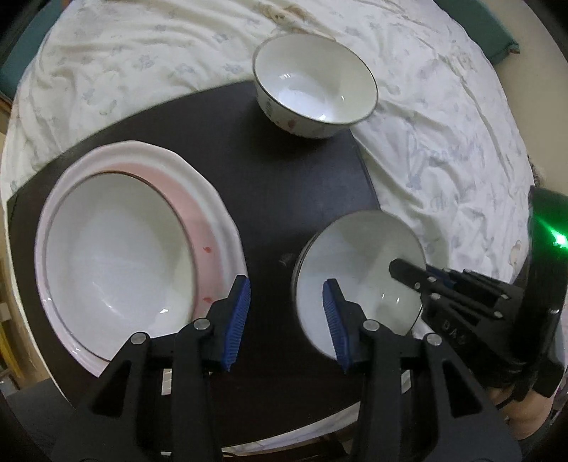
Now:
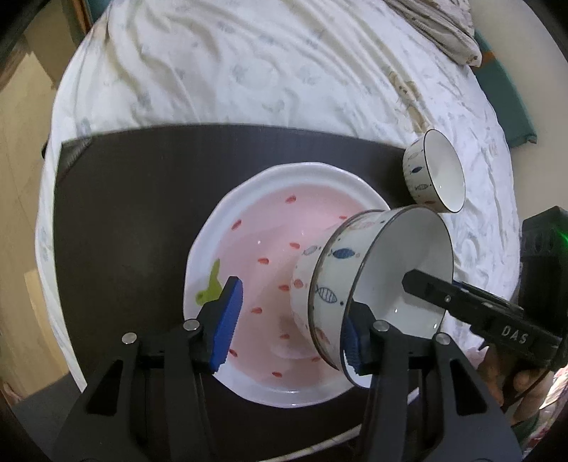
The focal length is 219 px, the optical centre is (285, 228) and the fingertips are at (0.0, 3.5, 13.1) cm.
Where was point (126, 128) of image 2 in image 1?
[30, 177]
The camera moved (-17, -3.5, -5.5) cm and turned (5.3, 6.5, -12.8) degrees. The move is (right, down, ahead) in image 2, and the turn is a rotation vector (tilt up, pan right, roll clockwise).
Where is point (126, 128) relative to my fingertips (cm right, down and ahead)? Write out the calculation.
Match in image 1: (30, 177)
Lens distortion: too large to triangulate
Depth ≈ 14.6 cm
Right of the camera ≈ -14.7 cm
Down from the camera ≈ -9.2 cm
Offset = (right, down, depth) - fingertips = (-14.7, -9.2, 14.6) - (0.0, 3.5, 13.1) = (-14.7, -12.7, 1.5) cm
Between the fingers? no
